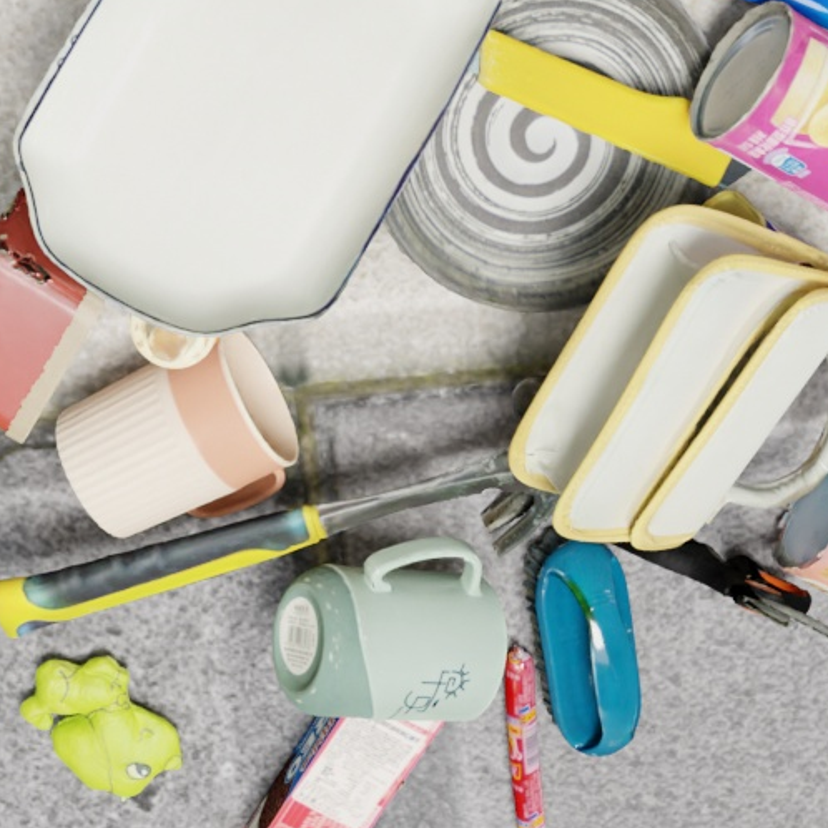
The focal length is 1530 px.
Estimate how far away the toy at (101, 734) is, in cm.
94.4
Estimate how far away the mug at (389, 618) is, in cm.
82.1
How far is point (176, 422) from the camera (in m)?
0.79
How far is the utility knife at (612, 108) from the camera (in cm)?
74.0
